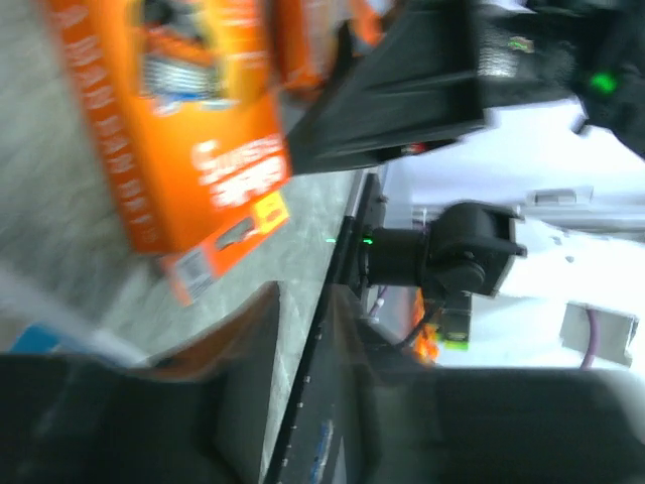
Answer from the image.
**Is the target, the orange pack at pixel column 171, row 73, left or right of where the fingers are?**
left

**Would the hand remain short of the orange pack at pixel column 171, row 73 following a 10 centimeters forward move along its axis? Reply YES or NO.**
NO

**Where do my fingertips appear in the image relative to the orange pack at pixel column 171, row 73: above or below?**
below

